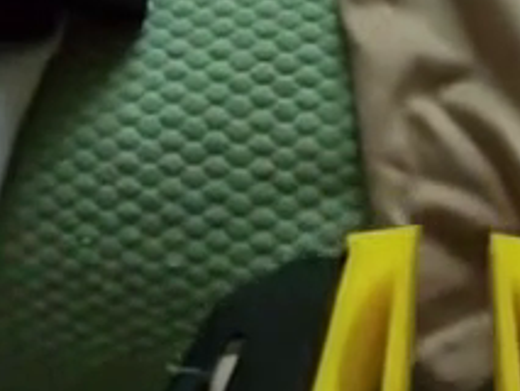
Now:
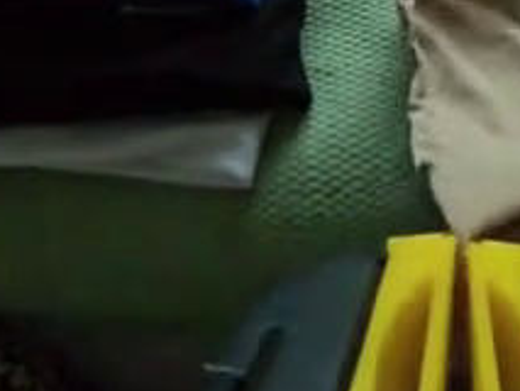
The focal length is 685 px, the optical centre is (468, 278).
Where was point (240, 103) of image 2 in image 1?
[0, 26]
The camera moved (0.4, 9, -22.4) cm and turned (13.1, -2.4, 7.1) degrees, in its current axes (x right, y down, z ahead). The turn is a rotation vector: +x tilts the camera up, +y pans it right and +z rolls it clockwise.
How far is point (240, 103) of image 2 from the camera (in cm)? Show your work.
Same point in image 1: (0, 26)
Lens distortion: too large to triangulate
Estimated depth ≈ 40.0 cm
